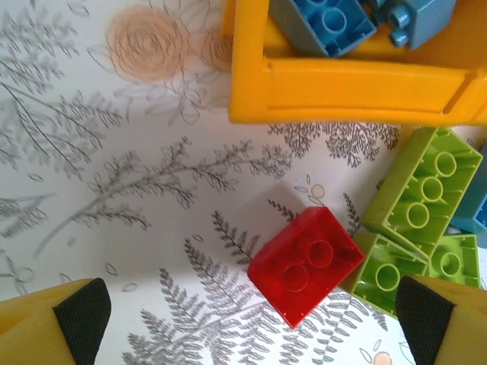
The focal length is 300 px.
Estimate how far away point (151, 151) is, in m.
0.146
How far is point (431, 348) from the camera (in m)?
0.077
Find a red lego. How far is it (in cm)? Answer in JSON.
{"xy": [305, 262], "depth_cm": 13.5}
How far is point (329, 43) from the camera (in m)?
0.144
